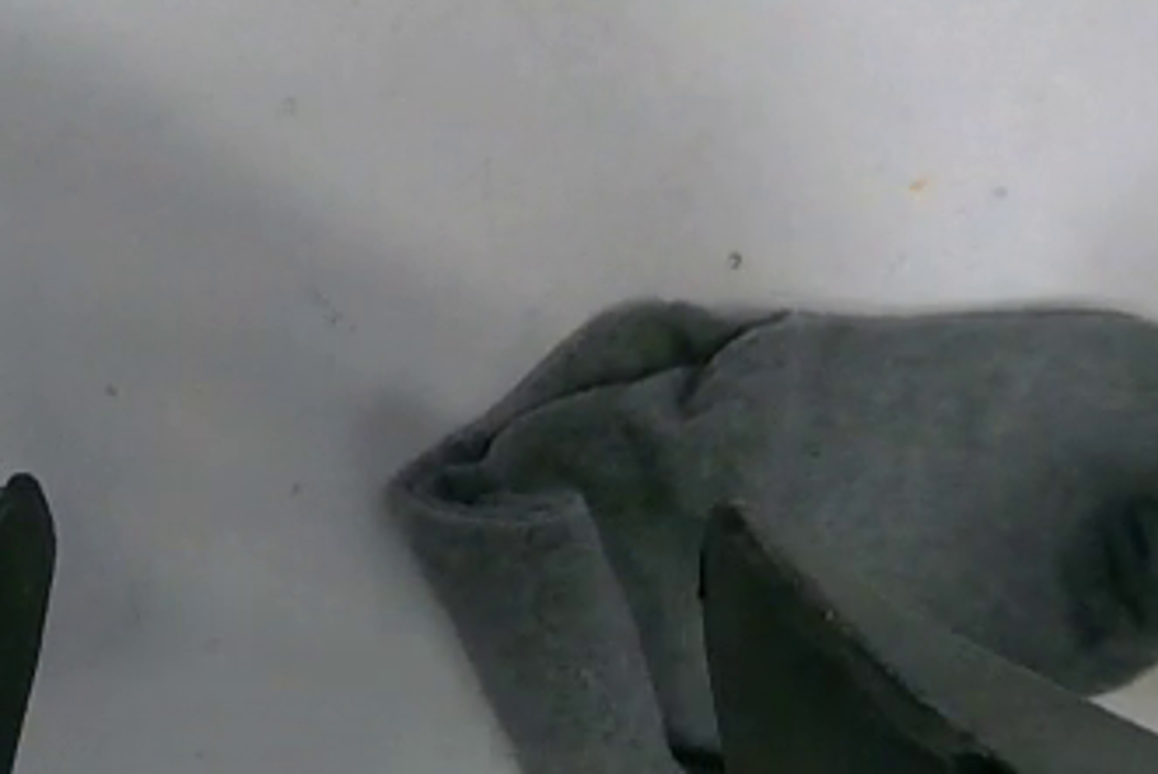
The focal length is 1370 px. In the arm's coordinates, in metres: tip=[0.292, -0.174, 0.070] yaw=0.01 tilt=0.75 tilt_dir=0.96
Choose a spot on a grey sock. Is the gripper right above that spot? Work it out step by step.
Grey sock: at (1037, 474)
Going straight down, the gripper lands at: (190, 372)
Error right in the image ≈ 0.183 m
Error up in the image ≈ -0.046 m
Image right, in the arm's axes = (cos(yaw), sin(yaw)) = (cos(0.01), sin(0.01)) = (1.000, 0.010)
Image up, in the arm's axes = (-sin(yaw), cos(yaw)) = (-0.010, 1.000)
Move = error right · image right + error up · image up = 0.183 · (1.000, 0.010) + (-0.046) · (-0.010, 1.000) = (0.183, -0.044) m
New position = tip + move = (0.292, -0.174) + (0.183, -0.044) = (0.475, -0.218) m
Distance to move = √(0.183² + (-0.044)²) = 0.188 m
Lined up (within 0.02 m)? 0.188 ≥ 0.02, so no
